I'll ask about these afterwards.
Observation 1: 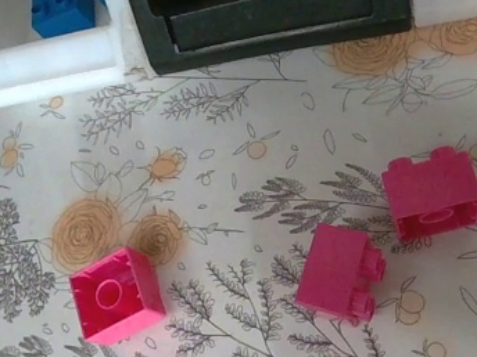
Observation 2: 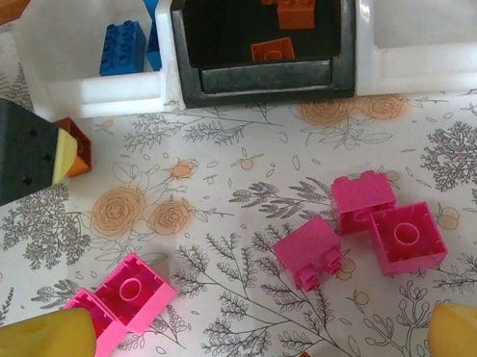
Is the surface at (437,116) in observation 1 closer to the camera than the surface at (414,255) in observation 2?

no

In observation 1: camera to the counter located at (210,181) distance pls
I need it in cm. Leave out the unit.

26.3

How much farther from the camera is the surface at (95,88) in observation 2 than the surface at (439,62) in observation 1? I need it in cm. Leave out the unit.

4.0

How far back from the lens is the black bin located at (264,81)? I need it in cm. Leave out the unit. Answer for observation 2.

26.0

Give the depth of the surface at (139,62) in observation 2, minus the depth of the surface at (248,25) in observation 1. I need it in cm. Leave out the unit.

9.3

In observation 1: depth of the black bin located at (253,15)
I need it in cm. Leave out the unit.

24.1

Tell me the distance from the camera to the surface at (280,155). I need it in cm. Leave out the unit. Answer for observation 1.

25.5

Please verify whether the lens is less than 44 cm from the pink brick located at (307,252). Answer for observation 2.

yes

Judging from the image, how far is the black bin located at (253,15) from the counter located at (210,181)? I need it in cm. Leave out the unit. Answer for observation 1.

7.9

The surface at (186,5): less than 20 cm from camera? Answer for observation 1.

no

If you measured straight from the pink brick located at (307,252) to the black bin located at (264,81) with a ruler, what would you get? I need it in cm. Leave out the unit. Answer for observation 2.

12.5

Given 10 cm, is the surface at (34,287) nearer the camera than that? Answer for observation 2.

no

